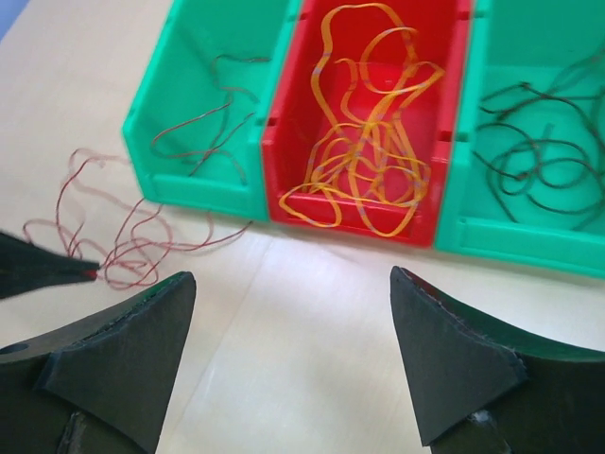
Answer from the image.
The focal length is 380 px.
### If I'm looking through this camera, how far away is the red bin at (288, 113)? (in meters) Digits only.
0.261

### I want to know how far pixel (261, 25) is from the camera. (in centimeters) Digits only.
32.2

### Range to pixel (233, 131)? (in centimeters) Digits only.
35.2

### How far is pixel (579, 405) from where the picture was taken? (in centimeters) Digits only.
5.1

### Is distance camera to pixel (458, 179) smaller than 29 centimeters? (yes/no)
Yes.

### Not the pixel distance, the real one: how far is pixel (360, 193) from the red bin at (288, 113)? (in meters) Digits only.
0.084

